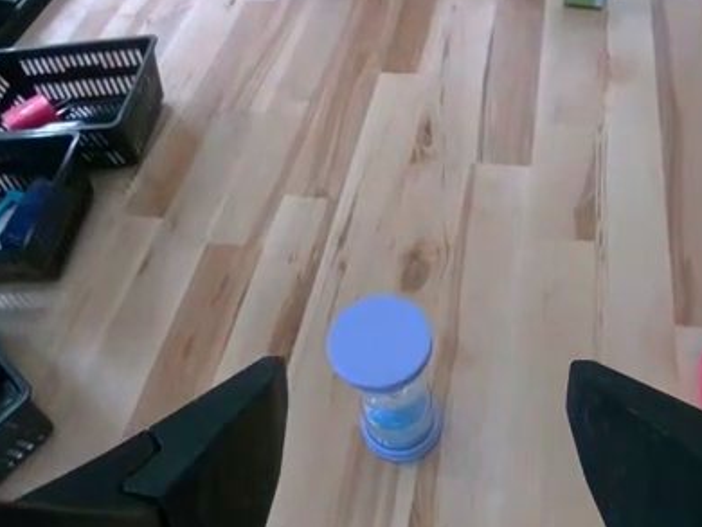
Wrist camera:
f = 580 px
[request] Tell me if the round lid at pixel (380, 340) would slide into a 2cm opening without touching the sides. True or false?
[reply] false
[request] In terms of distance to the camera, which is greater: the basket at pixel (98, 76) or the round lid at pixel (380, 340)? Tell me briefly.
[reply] The basket is further away.
